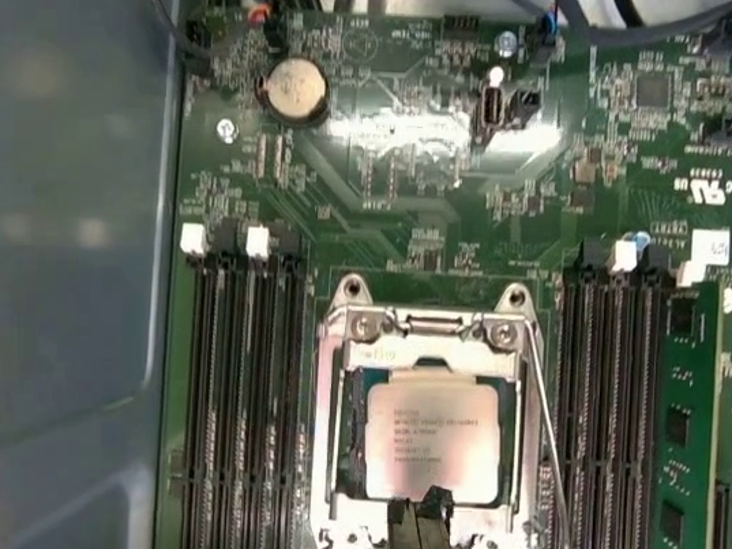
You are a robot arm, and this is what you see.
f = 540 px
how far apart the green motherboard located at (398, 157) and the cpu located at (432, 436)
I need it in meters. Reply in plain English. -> Taking depth into account, the green motherboard located at (398, 157) and the cpu located at (432, 436) are 0.096 meters apart.
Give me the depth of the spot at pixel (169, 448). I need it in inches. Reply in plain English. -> The spot at pixel (169, 448) appears at a camera distance of 7.3 inches.
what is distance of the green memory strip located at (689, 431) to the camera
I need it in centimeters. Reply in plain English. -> The camera is separated from the green memory strip located at (689, 431) by 15.8 centimeters.
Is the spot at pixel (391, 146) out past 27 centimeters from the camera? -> No.
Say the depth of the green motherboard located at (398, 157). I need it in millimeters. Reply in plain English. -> Looking through the camera, the green motherboard located at (398, 157) is about 190 millimeters away.
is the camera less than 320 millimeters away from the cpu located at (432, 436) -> Yes.
